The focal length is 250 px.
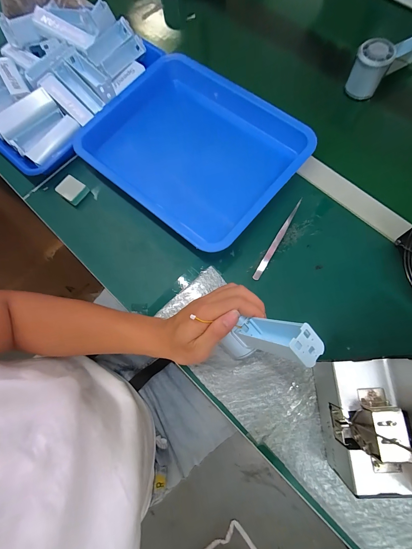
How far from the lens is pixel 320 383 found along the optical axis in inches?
11.98

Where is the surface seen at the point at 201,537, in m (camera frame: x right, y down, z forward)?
(-0.015, 0.976, 0.810)

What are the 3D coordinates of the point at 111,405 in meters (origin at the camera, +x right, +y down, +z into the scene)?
(-0.132, 0.188, 0.334)

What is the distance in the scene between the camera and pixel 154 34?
2.269 ft

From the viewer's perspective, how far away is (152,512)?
867mm

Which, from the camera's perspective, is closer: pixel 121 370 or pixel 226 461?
pixel 121 370

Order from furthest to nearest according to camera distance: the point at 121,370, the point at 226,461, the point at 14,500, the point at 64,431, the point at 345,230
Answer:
the point at 226,461 > the point at 121,370 > the point at 345,230 > the point at 64,431 > the point at 14,500

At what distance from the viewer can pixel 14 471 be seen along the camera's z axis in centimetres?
18.5

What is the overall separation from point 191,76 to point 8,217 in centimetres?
52.2

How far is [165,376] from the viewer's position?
0.477 m

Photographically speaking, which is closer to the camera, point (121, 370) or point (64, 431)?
point (64, 431)

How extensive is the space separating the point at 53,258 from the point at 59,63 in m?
0.488

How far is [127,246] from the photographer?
435 mm

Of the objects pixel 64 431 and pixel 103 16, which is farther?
pixel 103 16

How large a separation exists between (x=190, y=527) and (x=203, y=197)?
3.814 feet

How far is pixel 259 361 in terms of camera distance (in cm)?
30.8

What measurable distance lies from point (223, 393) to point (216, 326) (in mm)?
112

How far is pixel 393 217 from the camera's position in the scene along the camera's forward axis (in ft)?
1.217

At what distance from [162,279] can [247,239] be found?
0.480ft

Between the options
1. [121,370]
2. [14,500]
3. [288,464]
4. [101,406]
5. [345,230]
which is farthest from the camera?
[121,370]

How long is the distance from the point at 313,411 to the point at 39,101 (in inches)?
25.57

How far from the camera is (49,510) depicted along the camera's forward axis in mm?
184

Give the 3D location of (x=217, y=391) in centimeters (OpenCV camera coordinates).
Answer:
(1.6, 15.7, 30.9)
